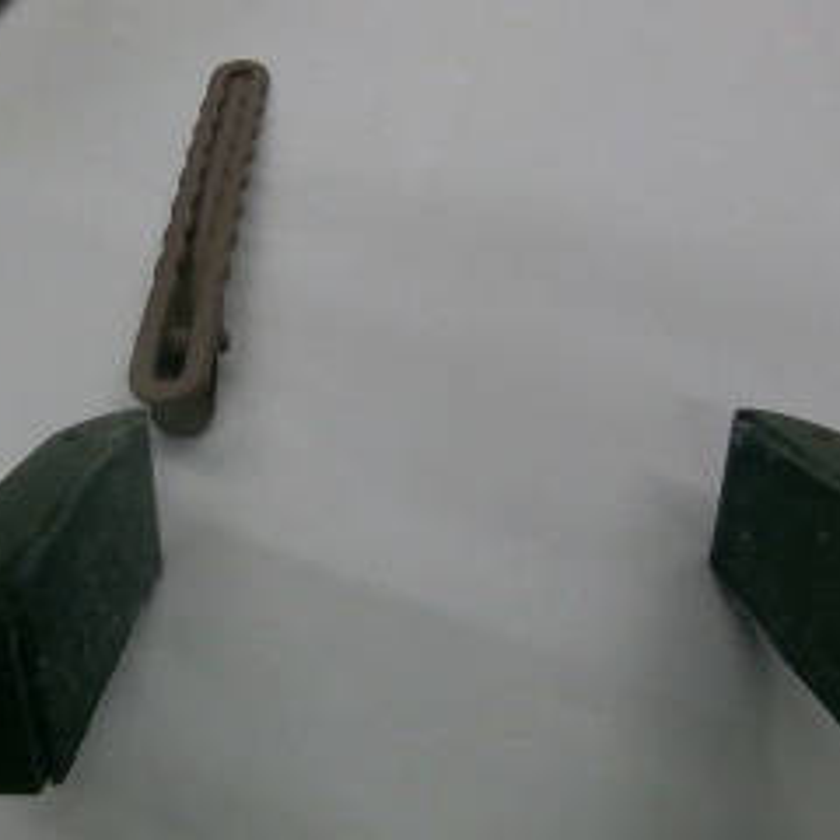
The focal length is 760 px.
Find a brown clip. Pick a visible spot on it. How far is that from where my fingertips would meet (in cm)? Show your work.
Where the fingertips would meet: at (436, 463), depth ~ 11.2 cm
Brown clip: at (197, 246), depth ~ 11.8 cm
Forward = object depth - fingertip depth = 11.8 - 11.2 = 0.6 cm
Right of the fingertips ~ -3.6 cm
Down from the fingertips ~ -3.3 cm
Distance = sqrt(forward**2 + right**2 + down**2) = sqrt(0.6**2 + (-3.6)**2 + (-3.3)**2) = 4.9 cm
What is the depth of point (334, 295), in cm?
12.2
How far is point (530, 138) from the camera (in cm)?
13.8
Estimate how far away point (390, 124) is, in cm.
14.0
